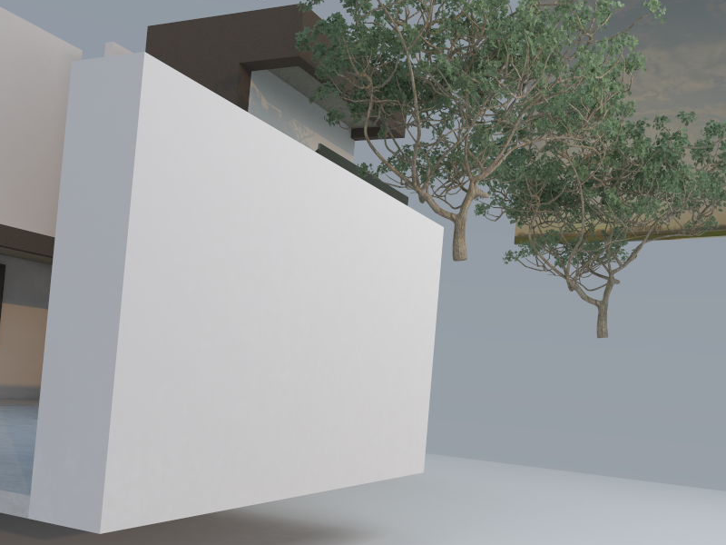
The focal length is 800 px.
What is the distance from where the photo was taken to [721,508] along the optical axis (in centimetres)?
1161

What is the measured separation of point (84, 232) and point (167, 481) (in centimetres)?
137

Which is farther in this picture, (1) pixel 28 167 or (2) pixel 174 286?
(1) pixel 28 167

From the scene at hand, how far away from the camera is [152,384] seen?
4.10 m

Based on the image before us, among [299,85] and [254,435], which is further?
[299,85]

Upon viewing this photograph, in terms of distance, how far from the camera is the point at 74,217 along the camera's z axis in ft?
13.6

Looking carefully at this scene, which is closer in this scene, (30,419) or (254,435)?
(254,435)

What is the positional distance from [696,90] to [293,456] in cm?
1789

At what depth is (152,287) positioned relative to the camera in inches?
162

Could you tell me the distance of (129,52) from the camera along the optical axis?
13.6 m

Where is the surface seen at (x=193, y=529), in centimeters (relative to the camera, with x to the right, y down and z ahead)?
(-153, 231, 707)

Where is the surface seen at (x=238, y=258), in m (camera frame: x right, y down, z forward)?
(-0.74, -0.08, 4.78)

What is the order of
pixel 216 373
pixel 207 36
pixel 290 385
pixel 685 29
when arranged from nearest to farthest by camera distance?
pixel 216 373 → pixel 290 385 → pixel 207 36 → pixel 685 29

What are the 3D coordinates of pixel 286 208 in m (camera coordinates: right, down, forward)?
(-0.49, -0.41, 5.25)

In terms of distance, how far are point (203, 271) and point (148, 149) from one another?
2.44 ft

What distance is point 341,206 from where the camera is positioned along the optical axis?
5928 mm

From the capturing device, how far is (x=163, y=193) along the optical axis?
419cm

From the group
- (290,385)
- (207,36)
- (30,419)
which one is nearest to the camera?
(290,385)

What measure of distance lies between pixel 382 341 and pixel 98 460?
314cm

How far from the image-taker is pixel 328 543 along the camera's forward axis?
6.91 meters

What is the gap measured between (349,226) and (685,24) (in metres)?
17.5

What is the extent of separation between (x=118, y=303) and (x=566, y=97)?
7.84 metres

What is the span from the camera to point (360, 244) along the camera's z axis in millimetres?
6215
